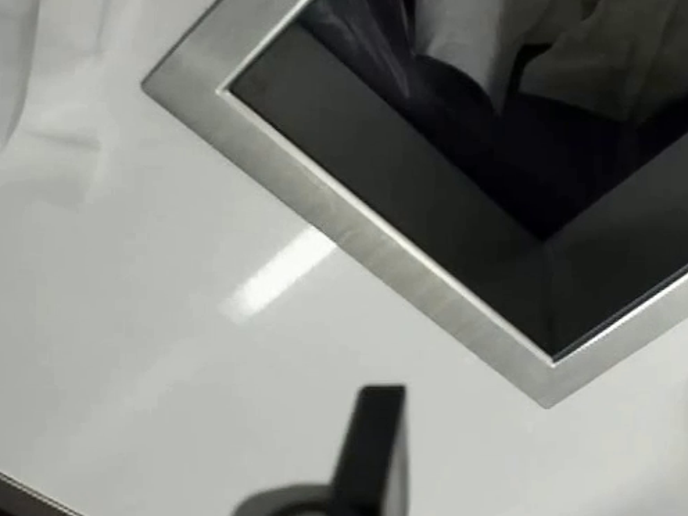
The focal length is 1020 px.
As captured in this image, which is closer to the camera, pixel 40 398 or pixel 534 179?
pixel 40 398

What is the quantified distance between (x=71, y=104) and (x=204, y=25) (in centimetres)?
4.6

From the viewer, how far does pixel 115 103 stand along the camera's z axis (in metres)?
0.326

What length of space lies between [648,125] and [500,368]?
22.6 centimetres

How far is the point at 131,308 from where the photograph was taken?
0.379 meters

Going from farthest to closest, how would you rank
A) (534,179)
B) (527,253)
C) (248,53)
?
(534,179) → (527,253) → (248,53)

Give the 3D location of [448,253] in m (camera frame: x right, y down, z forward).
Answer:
(0.038, -0.002, 0.360)

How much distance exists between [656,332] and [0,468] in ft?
0.893

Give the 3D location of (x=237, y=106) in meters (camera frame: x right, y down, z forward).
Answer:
(-0.031, -0.046, 0.322)

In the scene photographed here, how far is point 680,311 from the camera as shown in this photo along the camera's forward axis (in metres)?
0.354

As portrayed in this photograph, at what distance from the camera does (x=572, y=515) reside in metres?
0.437

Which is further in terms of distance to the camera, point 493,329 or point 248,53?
point 493,329

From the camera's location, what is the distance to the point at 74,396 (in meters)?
0.409

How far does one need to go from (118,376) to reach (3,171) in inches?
4.34

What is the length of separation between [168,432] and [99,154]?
0.130m

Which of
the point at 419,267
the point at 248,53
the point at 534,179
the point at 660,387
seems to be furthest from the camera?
the point at 534,179

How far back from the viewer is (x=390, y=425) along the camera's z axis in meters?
0.141

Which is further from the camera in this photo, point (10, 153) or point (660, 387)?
point (660, 387)

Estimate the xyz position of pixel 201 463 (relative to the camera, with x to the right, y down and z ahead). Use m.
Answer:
(-0.058, 0.086, 0.430)

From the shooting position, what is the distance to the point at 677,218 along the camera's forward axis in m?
0.369

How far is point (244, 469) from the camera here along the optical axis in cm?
43.1

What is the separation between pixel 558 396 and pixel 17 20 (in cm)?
21.8

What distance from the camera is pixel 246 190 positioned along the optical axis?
0.344 m
